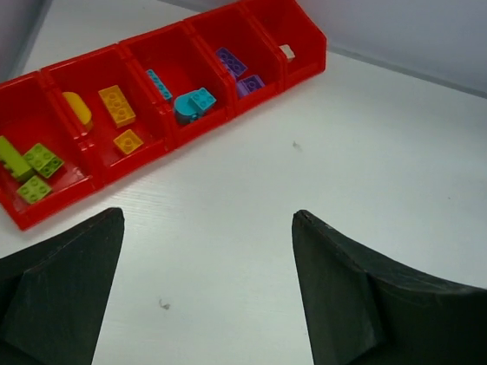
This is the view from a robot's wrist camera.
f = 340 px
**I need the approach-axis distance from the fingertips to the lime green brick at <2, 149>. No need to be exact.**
231mm

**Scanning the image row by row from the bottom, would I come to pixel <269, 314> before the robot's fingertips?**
Yes

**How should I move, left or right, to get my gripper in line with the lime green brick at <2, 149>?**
Left

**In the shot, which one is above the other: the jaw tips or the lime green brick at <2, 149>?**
The lime green brick at <2, 149>

